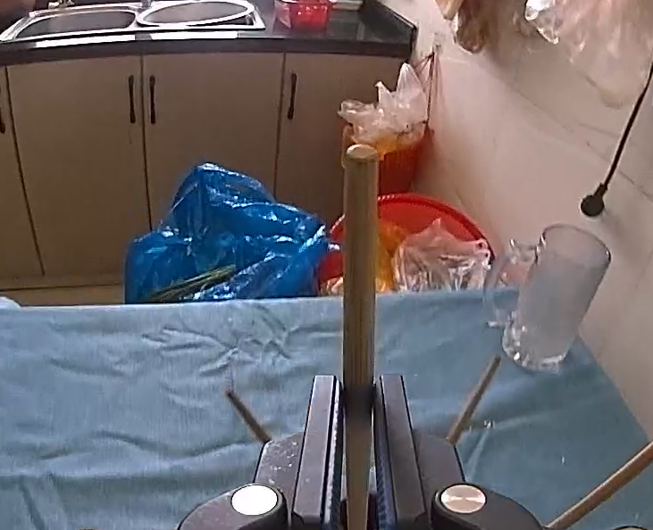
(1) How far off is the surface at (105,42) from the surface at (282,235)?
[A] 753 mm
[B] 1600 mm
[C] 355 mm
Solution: [A] 753 mm
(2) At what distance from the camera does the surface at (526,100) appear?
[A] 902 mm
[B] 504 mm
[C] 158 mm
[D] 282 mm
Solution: [A] 902 mm
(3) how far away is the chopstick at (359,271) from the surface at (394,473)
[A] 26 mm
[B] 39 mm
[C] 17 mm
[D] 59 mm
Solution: [B] 39 mm
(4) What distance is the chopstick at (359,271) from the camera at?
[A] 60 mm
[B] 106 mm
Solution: [B] 106 mm
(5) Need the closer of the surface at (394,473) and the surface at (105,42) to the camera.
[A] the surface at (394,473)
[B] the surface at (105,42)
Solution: [A] the surface at (394,473)
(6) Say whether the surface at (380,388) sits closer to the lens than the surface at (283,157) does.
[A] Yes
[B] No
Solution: [A] Yes
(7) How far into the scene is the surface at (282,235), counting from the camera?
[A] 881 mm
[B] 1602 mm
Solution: [A] 881 mm
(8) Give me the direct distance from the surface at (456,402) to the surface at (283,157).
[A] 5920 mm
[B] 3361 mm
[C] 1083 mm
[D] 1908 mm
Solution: [C] 1083 mm
